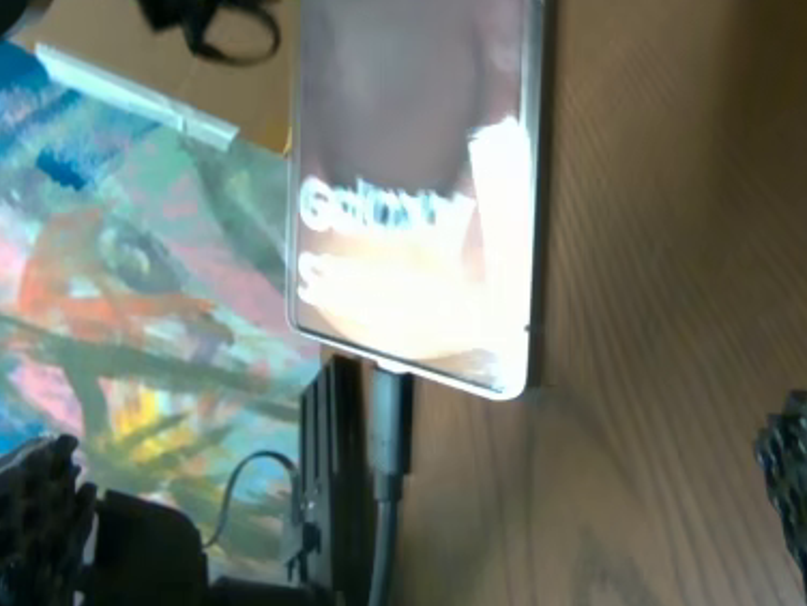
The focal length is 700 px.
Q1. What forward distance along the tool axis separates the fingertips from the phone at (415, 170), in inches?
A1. 2.3in

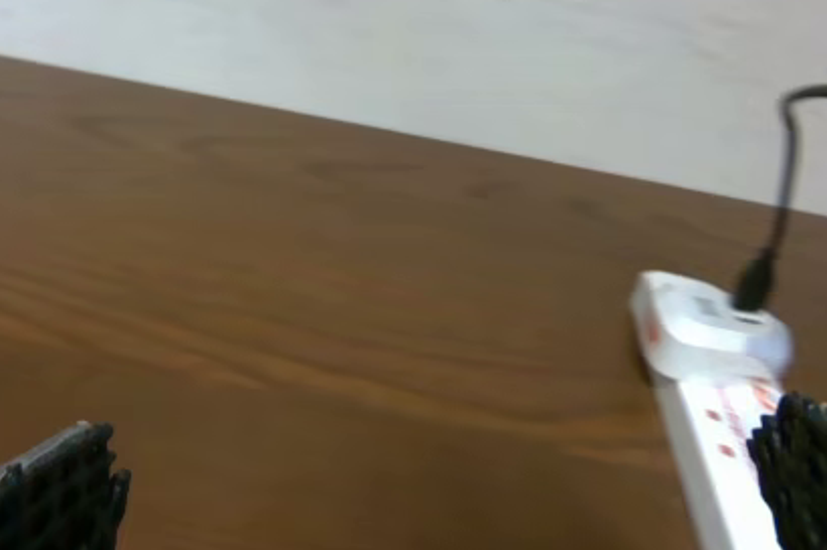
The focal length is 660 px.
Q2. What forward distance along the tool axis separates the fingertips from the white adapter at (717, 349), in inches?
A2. 7.7in

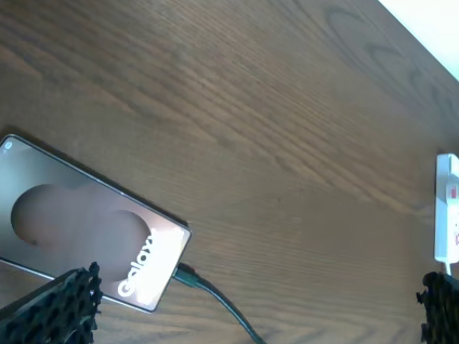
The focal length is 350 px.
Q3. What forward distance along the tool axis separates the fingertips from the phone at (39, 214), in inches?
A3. 5.4in

